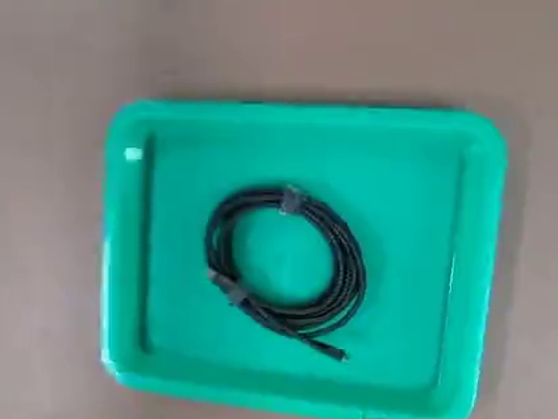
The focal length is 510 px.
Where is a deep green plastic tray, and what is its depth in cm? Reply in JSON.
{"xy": [415, 363], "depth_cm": 44.7}
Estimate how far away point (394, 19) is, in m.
0.422
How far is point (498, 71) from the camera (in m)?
0.409
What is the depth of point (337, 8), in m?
0.431
